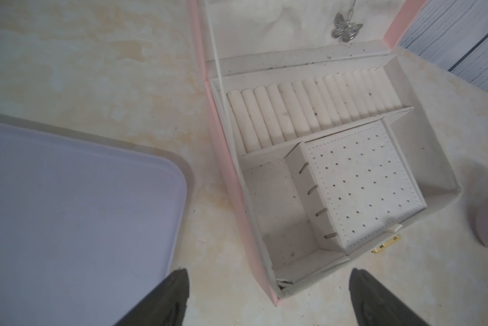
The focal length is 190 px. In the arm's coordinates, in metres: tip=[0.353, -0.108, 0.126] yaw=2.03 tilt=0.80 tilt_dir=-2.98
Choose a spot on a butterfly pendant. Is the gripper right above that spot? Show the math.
Butterfly pendant: at (347, 30)
Where the gripper would land: (232, 247)
Offset right in the image ≈ 0.098 m
Offset up in the image ≈ 0.203 m
Image right, in the arm's axes = (cos(yaw), sin(yaw)) = (cos(2.03), sin(2.03)) = (-0.443, 0.896)
Image up, in the arm's axes = (-sin(yaw), cos(yaw)) = (-0.896, -0.443)
Move = offset right × image right + offset up × image up = 0.098 × (-0.443, 0.896) + 0.203 × (-0.896, -0.443) = (-0.225, -0.002) m
New position = tip + move = (0.353, -0.108) + (-0.225, -0.002) = (0.128, -0.110) m
Distance to move = √((-0.225)² + (-0.002)²) = 0.225 m
Lined up (within 0.02 m)? 0.225 ≥ 0.02, so no
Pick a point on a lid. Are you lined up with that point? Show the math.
Lid: at (88, 202)
Where the gripper would land: (232, 247)
Offset right in the image ≈ -0.138 m
Offset up in the image ≈ 0.041 m
Image right, in the arm's axes = (cos(yaw), sin(yaw)) = (cos(2.03), sin(2.03)) = (-0.443, 0.896)
Image up, in the arm's axes = (-sin(yaw), cos(yaw)) = (-0.896, -0.443)
Move = offset right × image right + offset up × image up = -0.138 × (-0.443, 0.896) + 0.041 × (-0.896, -0.443) = (0.024, -0.142) m
New position = tip + move = (0.353, -0.108) + (0.024, -0.142) = (0.377, -0.250) m
Distance to move = √(0.024² + (-0.142)²) = 0.144 m
Lined up (within 0.02 m)? 0.144 ≥ 0.02, so no
